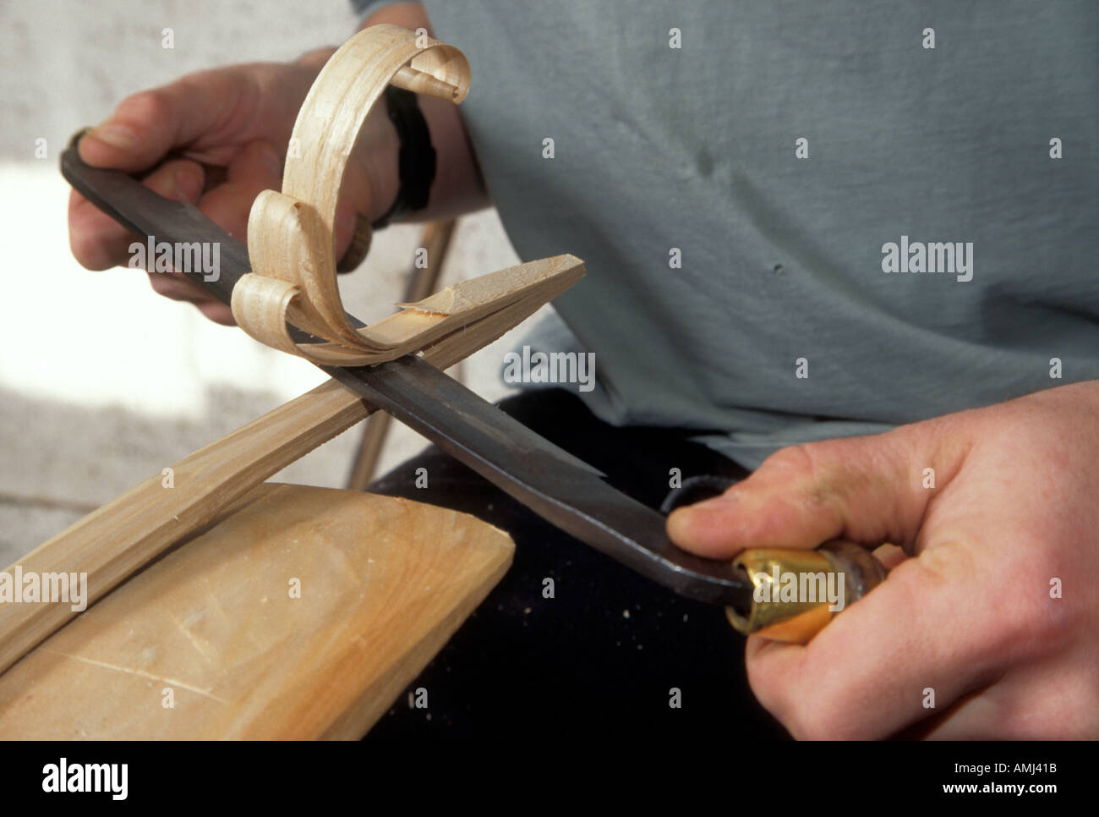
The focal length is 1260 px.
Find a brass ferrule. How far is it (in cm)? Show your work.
Position in the image: (802, 589)
Edges: (728, 615), (879, 562)
Size in the image = √((879 - 728)² + (615 - 562)²) = 160 px
Real size ≈ 3.2 cm
Distance = focal length × real size / size in the image = 1260 × 3.2 / 160 = 25.2 cm
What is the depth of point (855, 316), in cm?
36.2
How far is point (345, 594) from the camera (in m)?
0.263
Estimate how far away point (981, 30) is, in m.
0.336
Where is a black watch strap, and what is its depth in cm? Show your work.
Position in the image: (409, 155)
Edges: (409, 91), (409, 211)
Size in the image = 211 - 91 = 120 px
Real size ≈ 4.1 cm
Distance = focal length × real size / size in the image = 1260 × 4.1 / 120 = 43.0 cm
